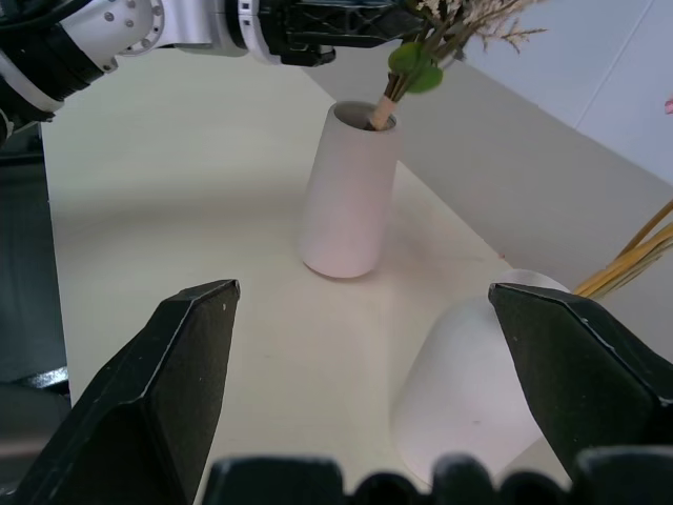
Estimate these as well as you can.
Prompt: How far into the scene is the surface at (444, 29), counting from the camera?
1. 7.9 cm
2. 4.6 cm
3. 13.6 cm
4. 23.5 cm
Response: 4. 23.5 cm

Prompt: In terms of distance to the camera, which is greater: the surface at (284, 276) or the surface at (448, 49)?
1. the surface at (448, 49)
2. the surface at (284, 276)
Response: 2. the surface at (284, 276)

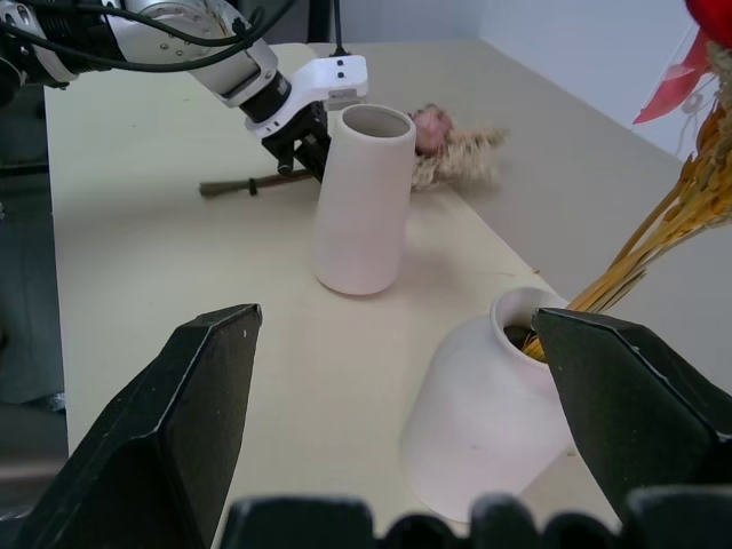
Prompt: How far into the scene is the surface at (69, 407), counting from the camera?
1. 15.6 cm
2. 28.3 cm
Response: 2. 28.3 cm

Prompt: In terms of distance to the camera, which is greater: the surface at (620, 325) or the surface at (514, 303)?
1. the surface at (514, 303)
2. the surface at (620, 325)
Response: 1. the surface at (514, 303)

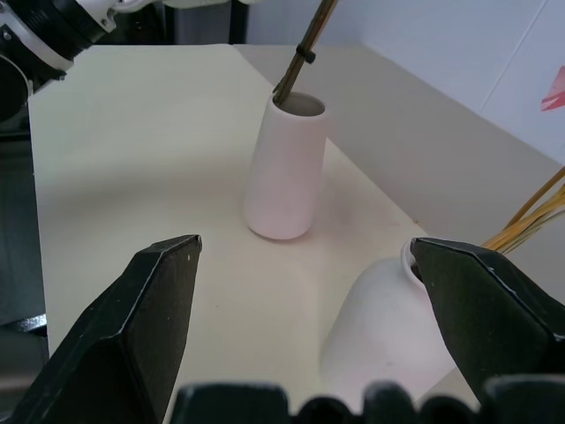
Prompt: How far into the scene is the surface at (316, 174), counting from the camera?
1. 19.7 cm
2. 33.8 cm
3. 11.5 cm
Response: 2. 33.8 cm

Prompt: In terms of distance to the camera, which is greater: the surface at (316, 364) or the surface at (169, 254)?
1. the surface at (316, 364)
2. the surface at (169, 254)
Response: 1. the surface at (316, 364)

